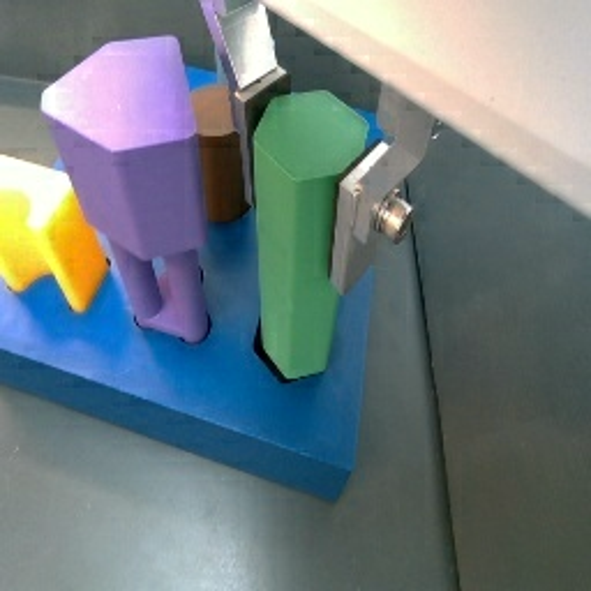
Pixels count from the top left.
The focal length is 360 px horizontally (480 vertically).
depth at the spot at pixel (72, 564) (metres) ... 0.191
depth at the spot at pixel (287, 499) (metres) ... 0.212
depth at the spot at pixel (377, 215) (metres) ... 0.108
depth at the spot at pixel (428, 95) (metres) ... 0.071
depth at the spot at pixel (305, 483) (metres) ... 0.202
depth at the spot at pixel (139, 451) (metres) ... 0.219
